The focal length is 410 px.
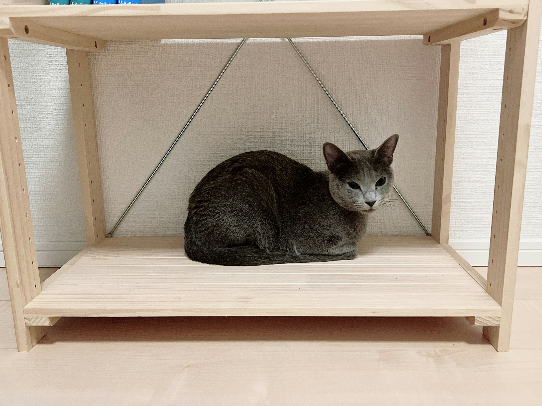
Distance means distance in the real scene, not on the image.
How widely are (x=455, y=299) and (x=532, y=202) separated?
660 millimetres

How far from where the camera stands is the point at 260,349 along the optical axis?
88cm

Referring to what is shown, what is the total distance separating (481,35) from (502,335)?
0.67 meters

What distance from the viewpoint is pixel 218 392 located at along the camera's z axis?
2.49ft

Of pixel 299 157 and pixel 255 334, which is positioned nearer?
pixel 255 334

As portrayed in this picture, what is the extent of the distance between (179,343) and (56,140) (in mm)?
781

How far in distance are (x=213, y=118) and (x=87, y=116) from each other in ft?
1.21

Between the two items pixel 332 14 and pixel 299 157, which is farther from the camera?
pixel 299 157

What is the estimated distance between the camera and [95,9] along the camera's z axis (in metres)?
0.75

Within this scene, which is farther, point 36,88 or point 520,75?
point 36,88

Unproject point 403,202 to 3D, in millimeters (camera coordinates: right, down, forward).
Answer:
(424, -2, 1303)

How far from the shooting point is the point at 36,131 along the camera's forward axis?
4.16 feet

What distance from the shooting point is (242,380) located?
2.59 feet

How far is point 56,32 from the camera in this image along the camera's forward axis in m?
0.93

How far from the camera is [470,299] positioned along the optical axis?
34.7 inches

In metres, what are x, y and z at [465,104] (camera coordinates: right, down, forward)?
(0.59, -0.30, 1.23)

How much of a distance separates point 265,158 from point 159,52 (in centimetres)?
45

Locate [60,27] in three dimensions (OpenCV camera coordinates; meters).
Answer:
(-0.47, -0.39, 0.90)

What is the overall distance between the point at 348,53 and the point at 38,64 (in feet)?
3.04

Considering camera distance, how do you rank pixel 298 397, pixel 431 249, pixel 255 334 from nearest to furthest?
1. pixel 298 397
2. pixel 255 334
3. pixel 431 249

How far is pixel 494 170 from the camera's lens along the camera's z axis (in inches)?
50.5

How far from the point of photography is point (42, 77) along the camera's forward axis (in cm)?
123

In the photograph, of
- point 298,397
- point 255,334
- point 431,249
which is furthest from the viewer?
point 431,249
